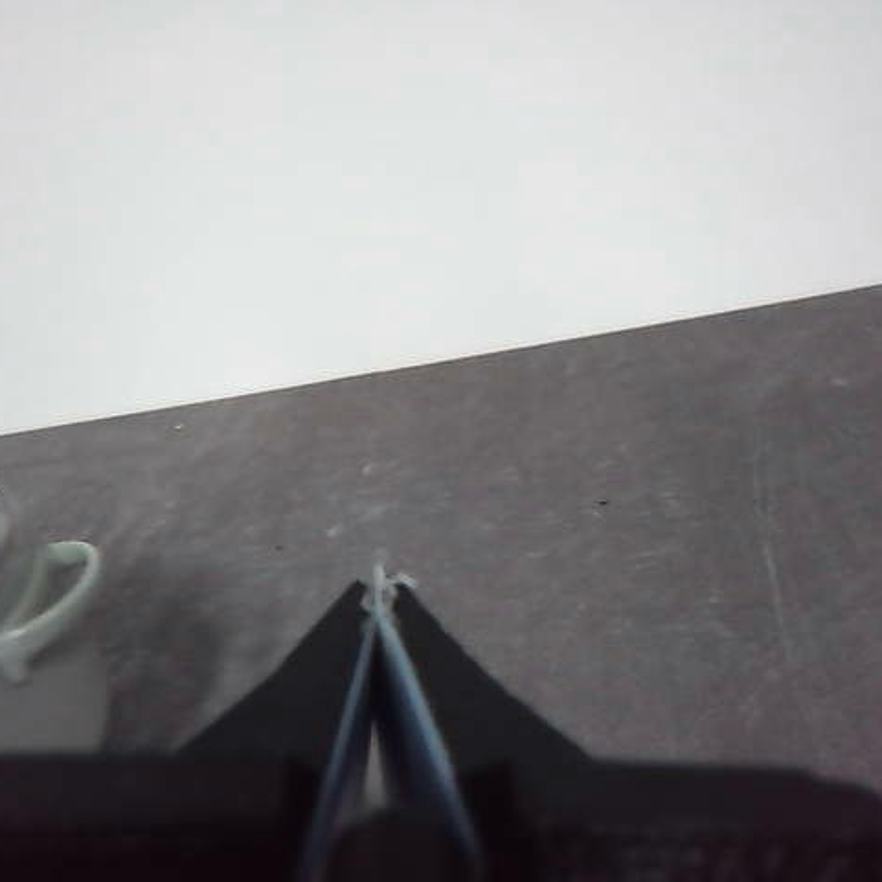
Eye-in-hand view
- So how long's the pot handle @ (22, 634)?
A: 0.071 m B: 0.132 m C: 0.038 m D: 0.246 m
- A
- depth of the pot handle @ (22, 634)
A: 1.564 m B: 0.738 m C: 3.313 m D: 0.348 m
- D
